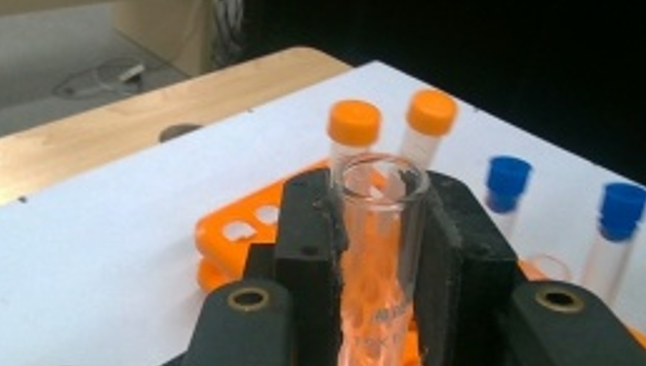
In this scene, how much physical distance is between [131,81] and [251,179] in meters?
1.628

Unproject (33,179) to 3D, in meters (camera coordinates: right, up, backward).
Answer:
(-0.207, 0.003, -0.386)

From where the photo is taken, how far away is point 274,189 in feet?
1.006

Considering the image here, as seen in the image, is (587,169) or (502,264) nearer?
(502,264)

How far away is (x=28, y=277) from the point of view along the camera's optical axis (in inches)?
11.33

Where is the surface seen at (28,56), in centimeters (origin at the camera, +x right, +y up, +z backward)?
(-104.1, 44.7, -192.0)

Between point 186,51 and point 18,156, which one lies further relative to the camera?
point 186,51

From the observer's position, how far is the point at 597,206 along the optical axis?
1.424 feet

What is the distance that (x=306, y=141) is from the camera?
1.464 ft

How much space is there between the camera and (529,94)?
1.126 m

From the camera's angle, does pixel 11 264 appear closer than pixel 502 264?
No

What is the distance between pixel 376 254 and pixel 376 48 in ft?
4.359

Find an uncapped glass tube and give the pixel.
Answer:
[374,284]

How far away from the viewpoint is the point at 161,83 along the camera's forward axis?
1886mm

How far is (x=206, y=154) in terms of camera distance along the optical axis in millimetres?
410

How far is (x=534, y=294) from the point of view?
2.95 inches

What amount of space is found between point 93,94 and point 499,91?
129.6 cm

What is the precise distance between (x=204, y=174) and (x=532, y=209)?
0.814 feet
